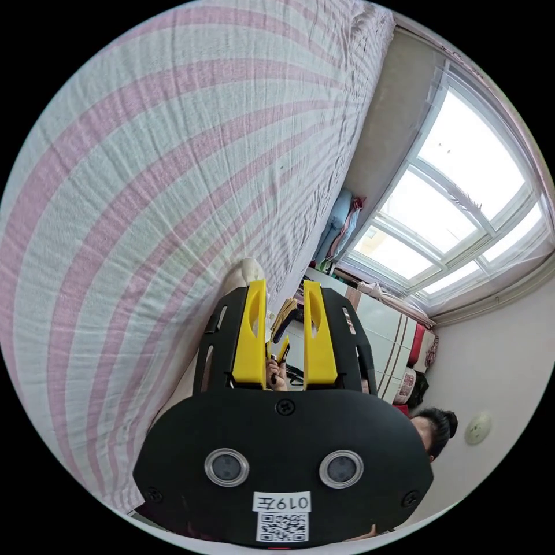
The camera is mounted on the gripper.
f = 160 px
Question: Compare the depth of the point at [158, 237] and the point at [401, 365]; which is closer to the camera?
Answer: the point at [158, 237]

Question: How far is the point at [158, 237] located from the point at [352, 360], in centimeters?
Answer: around 11.2 cm

Question: Say how much deeper the point at [362, 159] sits than the point at [151, 248]. Answer in centimeters.
Answer: around 85.8 cm

Question: Which is nearer in depth, the point at [352, 360] or the point at [232, 243]?
Answer: the point at [352, 360]

Question: Kindly provide the distance between the point at [362, 159] and the point at [232, 243]. Answer in centimeters.
Answer: around 134.3 cm

